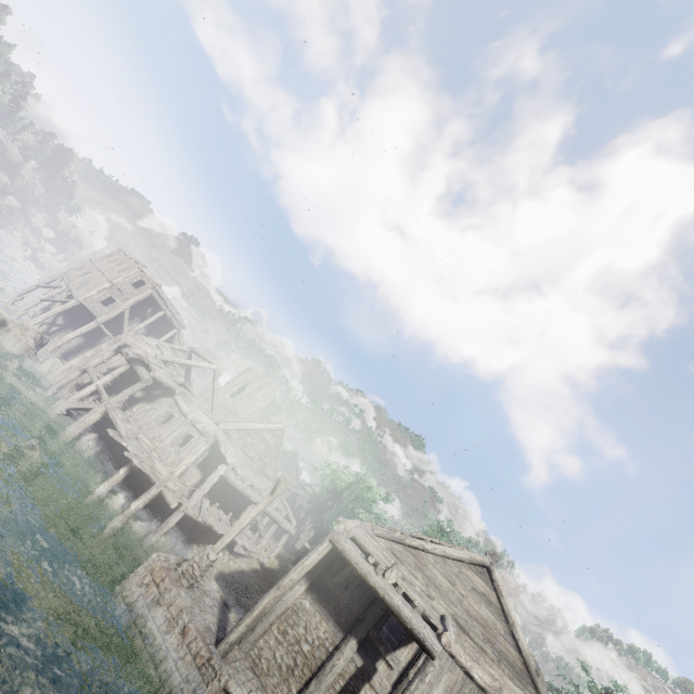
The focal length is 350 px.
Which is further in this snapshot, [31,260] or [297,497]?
[31,260]

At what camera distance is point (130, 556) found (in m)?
13.9

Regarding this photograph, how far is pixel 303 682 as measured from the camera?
460 inches

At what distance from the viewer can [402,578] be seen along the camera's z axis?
12.3m

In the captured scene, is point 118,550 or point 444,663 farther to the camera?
point 118,550

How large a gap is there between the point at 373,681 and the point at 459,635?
3283 millimetres

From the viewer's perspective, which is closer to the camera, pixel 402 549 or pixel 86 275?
pixel 402 549

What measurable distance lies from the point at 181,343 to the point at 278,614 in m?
30.8

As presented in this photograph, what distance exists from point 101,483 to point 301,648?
12.0 m

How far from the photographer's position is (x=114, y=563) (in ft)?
41.7

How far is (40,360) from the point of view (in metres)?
24.5

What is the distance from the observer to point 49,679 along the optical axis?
7.32 metres

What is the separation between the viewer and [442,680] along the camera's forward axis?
11.6 metres

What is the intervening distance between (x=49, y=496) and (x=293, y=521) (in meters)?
16.6

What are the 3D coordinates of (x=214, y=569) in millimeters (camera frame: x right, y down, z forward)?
(-7058, 11840, 18438)

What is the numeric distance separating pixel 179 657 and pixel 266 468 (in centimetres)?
1397

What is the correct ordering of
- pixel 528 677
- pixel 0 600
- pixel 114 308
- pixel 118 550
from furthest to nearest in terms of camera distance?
pixel 114 308 > pixel 118 550 > pixel 528 677 > pixel 0 600

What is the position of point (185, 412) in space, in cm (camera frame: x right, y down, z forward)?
(-946, 386, 2039)

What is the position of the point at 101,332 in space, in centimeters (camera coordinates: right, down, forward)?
(-2267, -135, 3203)

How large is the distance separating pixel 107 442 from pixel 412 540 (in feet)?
56.9

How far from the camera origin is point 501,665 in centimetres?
1172

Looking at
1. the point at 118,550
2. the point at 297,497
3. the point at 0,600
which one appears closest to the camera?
the point at 0,600

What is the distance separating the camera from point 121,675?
355 inches
